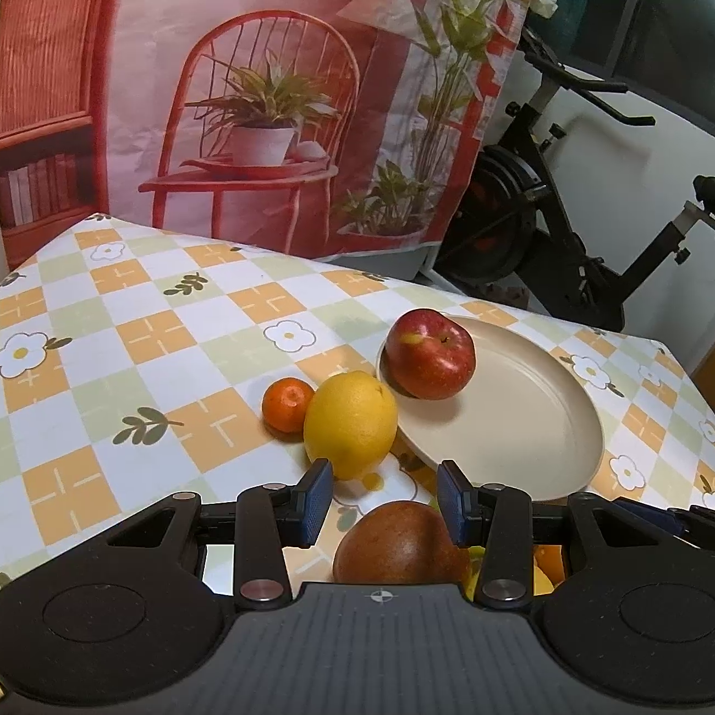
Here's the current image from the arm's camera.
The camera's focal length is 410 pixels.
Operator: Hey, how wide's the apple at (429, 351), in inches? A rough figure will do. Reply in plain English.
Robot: To fit around the apple at (429, 351), the fingers should spread 3 in.
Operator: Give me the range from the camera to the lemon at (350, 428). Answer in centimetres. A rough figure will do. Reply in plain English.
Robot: From where the picture was taken, the lemon at (350, 428) is about 23 cm away.
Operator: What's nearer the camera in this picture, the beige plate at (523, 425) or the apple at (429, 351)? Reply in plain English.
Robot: Looking at the beige plate at (523, 425) and the apple at (429, 351), the camera sits closer to the apple.
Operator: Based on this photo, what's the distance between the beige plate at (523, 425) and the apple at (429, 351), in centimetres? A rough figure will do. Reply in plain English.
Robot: Measured in 3D, the distance from the beige plate at (523, 425) to the apple at (429, 351) is 11 cm.
